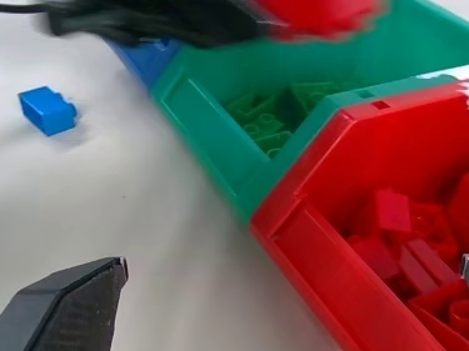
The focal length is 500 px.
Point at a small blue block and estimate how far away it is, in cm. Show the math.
Location: (45, 108)
Edge pixels: (28, 91), (69, 128)
Span in pixels = √((69 - 28)² + (128 - 91)²) = 55 px
True span ≈ 3.3 cm
Distance from the camera = focal length · true span / span in pixels = 500 · 3.3 / 55 = 30.0 cm
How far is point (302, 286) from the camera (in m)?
0.199
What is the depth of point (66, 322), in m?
0.074
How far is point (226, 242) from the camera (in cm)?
25.2
